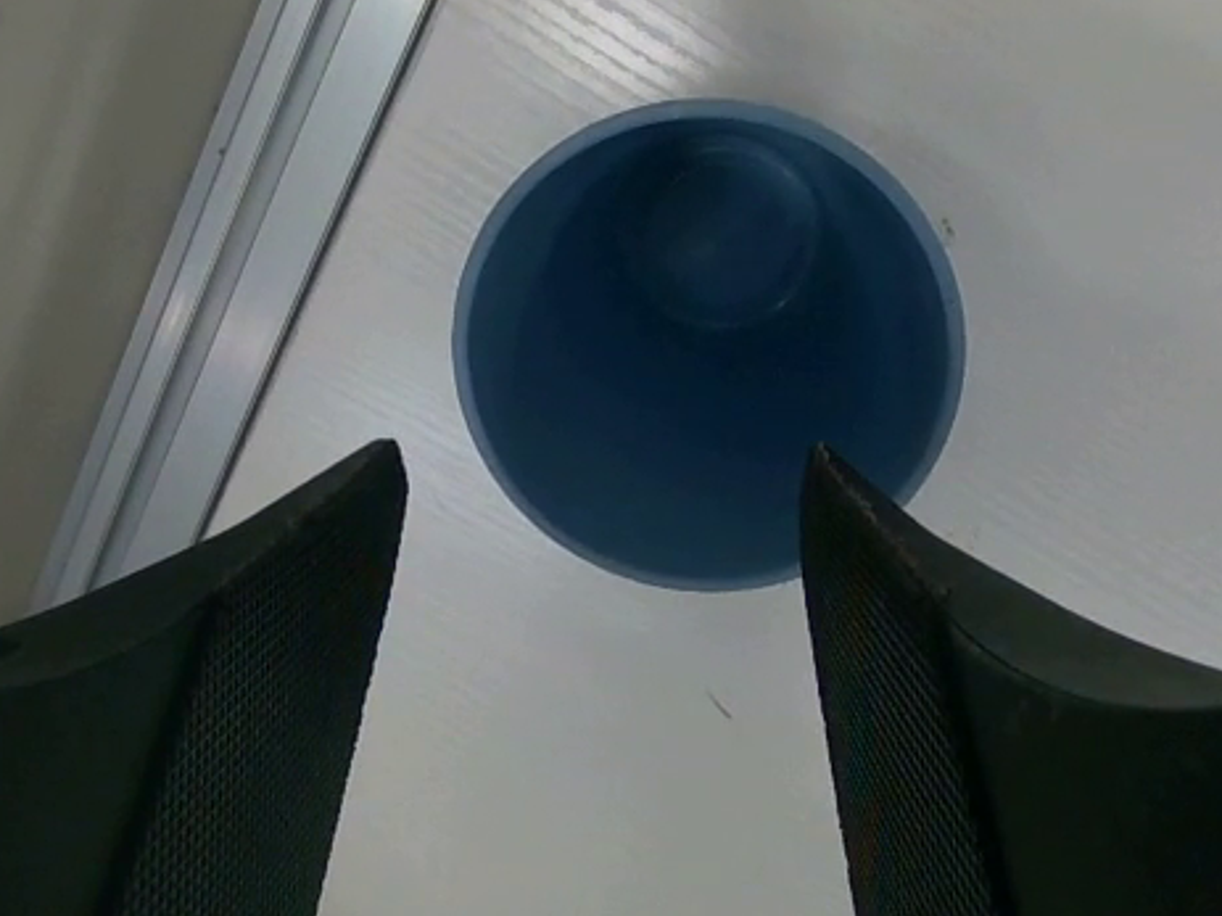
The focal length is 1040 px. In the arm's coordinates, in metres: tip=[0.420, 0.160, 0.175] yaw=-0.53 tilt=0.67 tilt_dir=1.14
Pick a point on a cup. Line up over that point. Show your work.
Cup: pixel (703, 336)
Going straight down, the gripper lands at: (662, 283)
Gap right in the picture ≈ 0.012 m
Gap up in the picture ≈ -0.014 m
Picture right, in the arm's axes = (cos(yaw), sin(yaw)) = (cos(-0.53), sin(-0.53)) = (0.863, -0.506)
Picture up, in the arm's axes = (-sin(yaw), cos(yaw)) = (0.506, 0.863)
Move = gap right × picture right + gap up × picture up = 0.012 × (0.863, -0.506) + (-0.014) × (0.506, 0.863) = (0.003, -0.018) m
Target = tip + move = (0.420, 0.160) + (0.003, -0.018) = (0.423, 0.142) m
Length of the move = √(0.003² + (-0.018)²) = 0.018 m
Lined up before moving (within 0.02 m)? 0.018 < 0.02, so yes
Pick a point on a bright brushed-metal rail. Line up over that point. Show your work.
Bright brushed-metal rail: pixel (320, 46)
Going straight down, the gripper lands at: (662, 283)
Gap right in the picture ≈ -0.103 m
Gap up in the picture ≈ 0.068 m
Picture right, in the arm's axes = (cos(yaw), sin(yaw)) = (cos(-0.53), sin(-0.53)) = (0.863, -0.506)
Picture up, in the arm's axes = (-sin(yaw), cos(yaw)) = (0.506, 0.863)
Move = gap right × picture right + gap up × picture up = -0.103 × (0.863, -0.506) + 0.068 × (0.506, 0.863) = (-0.054, 0.111) m
Target = tip + move = (0.420, 0.160) + (-0.054, 0.111) = (0.366, 0.271) m
Length of the move = √((-0.054)² + 0.111²) = 0.123 m
Lined up before moving (within 0.02 m)? 0.123 ≥ 0.02, so no
